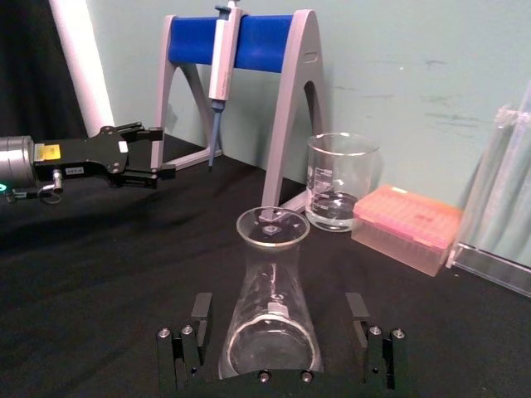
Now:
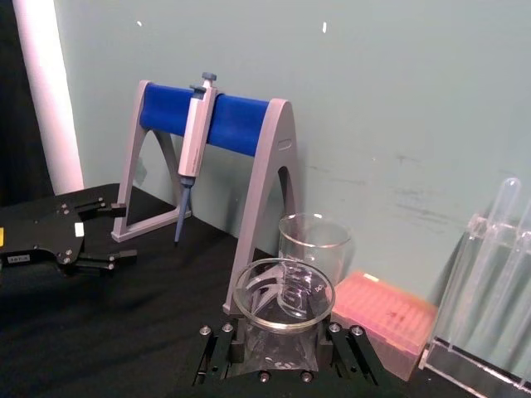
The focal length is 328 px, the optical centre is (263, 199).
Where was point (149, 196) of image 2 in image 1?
[180, 141]
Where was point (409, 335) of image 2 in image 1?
[437, 232]
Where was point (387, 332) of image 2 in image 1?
[415, 231]
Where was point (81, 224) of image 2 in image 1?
[124, 142]
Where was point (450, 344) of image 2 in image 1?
[479, 248]
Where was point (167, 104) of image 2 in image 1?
[193, 34]
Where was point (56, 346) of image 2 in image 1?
[111, 253]
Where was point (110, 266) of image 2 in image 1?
[153, 176]
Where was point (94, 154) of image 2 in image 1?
[124, 107]
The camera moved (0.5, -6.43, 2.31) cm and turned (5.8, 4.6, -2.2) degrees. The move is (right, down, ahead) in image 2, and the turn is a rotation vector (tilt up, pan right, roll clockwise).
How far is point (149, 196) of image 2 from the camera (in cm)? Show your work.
In image 1: (180, 141)
Lens distortion: small
With the camera's turn undone = (180, 141) rotated by (-5.8, -4.6, 2.2) degrees = (154, 170)
Parallax in y = 170 - 196 = -26 px
Pixels from centre = 170 - 199 = -29 px
Depth = (focal length * move down - pixels from centre * move ahead) / parallax = (328 * (-6.43) - (-29) * 2.31) / (-26) = (-2109.04 - (-66.99)) / (-26) = -2042.05 / (-26) = 78.5 cm
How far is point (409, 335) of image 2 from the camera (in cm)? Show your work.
In image 1: (437, 232)
Lens distortion: small
With the camera's turn undone = (437, 232) rotated by (-5.8, -4.6, 2.2) degrees = (405, 270)
Parallax in y = 270 - 335 = -65 px
Pixels from centre = 270 - 199 = 71 px
Depth = (focal length * move down - pixels from centre * move ahead) / parallax = (328 * (-6.43) - 71 * 2.31) / (-65) = (-2109.04 - 164.01) / (-65) = -2273.05 / (-65) = 35.0 cm
